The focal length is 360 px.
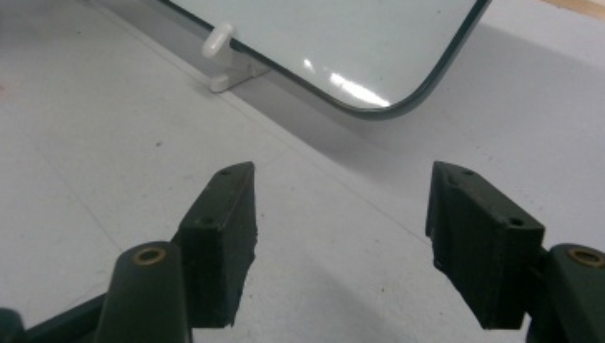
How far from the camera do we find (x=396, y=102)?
161 millimetres

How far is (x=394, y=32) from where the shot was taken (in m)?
0.164

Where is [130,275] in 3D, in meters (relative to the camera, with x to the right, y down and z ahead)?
(-0.029, 0.018, 0.062)

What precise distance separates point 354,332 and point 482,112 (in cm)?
15.9

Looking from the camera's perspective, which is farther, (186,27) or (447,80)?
(186,27)

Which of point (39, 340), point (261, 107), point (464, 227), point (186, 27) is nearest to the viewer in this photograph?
point (39, 340)

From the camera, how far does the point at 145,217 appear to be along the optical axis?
16.4cm

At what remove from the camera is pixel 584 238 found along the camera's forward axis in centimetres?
16.4

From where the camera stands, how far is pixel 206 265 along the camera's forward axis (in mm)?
72

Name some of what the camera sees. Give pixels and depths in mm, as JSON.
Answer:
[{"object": "small white peg", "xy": [218, 39], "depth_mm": 200}]

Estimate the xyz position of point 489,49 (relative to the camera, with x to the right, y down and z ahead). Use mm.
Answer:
(142, -93, 268)

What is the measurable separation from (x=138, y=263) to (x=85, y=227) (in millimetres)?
116

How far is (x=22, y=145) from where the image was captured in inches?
7.44

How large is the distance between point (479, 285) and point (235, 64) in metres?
0.181

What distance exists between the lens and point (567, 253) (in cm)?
6.5

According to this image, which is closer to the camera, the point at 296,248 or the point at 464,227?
the point at 464,227

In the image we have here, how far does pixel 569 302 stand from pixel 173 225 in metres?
0.145

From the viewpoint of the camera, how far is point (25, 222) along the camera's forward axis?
0.160m
